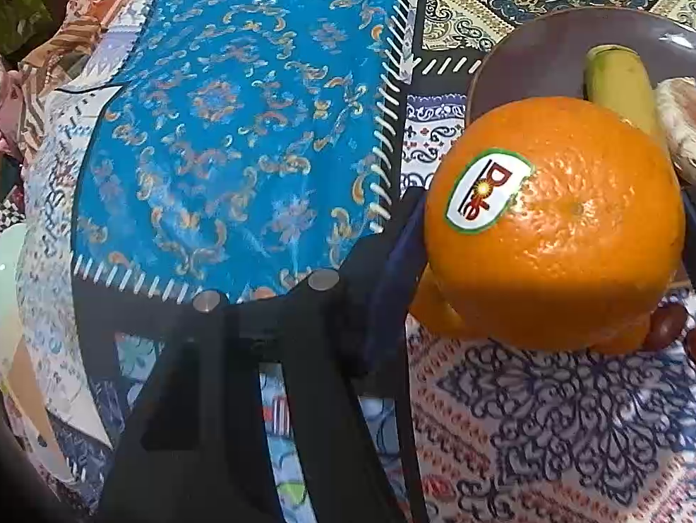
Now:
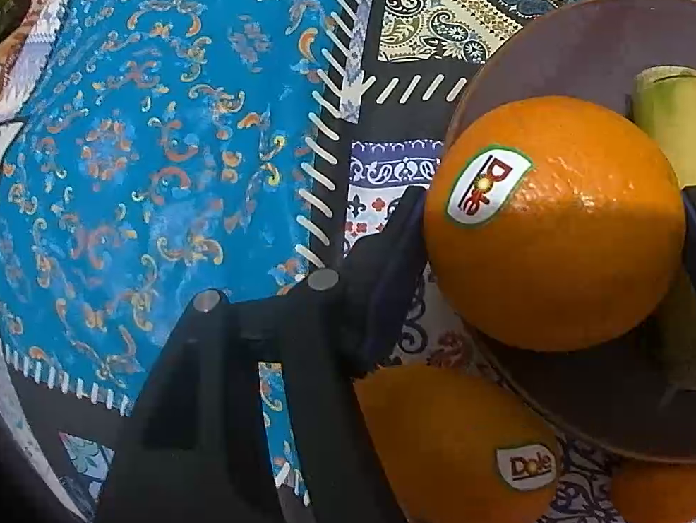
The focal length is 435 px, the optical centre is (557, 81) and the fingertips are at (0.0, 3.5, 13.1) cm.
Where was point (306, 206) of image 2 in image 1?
[380, 127]
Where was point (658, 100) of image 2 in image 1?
[597, 66]
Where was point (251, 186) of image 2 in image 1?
[339, 118]
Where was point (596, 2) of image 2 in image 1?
[569, 13]
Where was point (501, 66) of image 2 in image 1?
[502, 53]
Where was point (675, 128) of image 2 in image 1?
[604, 79]
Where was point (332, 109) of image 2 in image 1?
[395, 74]
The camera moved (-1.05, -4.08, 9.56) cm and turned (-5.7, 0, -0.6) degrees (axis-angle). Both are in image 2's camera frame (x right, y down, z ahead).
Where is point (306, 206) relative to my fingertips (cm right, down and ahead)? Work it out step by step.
In image 1: (380, 127)
Lens distortion: too large to triangulate
Depth by eye ≈ 12.5 cm
Right of the camera ≈ -8.5 cm
Down from the camera ≈ 4.2 cm
Offset = (right, down, depth) − fingertips = (-8.5, 4.2, 12.5) − (0.0, 3.5, 13.1) = (-8.5, 0.7, -0.6) cm
Is that point where the fingertips would close? no
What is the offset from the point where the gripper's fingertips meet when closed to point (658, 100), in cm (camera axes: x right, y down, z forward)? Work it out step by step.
In image 1: (597, 66)
Lens distortion: small
With the camera's turn undone = (597, 66) rotated by (5.7, 0, 0.6) degrees = (598, 23)
Parallax in y = 23 − 100 = -77 px
Pixels from centre = 23 − 81 = -58 px
Depth = (focal length × move down − pixels from centre × move ahead) ÷ parallax = (435 × (-4.08) − (-58) × 9.56) ÷ (-77) = (-1774.8 − (-554.48)) ÷ (-77) = -1220.32 ÷ (-77) = 15.8 cm
Right of the camera = (x − centre x) × depth ÷ focal length = (658 − 557) × 15.8 ÷ 435 = 3.7 cm
Down from the camera = (y − centre y) × depth ÷ focal length = (100 − 81) × 15.8 ÷ 435 = 0.7 cm
Offset = (right, down, depth) − fingertips = (3.7, 0.7, 15.8) − (0.0, 3.5, 13.1) = (3.7, -2.8, 2.7) cm
Is that point where the fingertips would close? no
